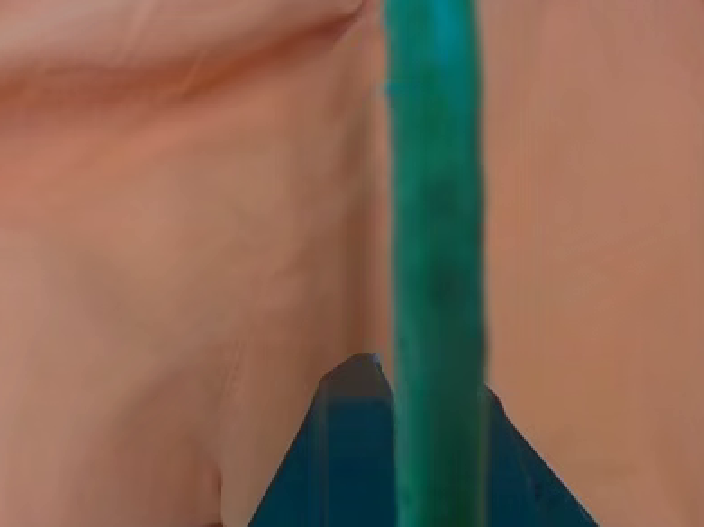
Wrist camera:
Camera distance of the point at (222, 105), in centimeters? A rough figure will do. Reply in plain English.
The point at (222, 105) sits about 18 centimeters away.
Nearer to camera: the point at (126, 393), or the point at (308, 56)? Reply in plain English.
Pretty sure it's the point at (126, 393).
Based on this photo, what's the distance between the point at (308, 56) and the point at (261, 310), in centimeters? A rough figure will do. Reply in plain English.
Roughly 8 centimeters in a straight line.
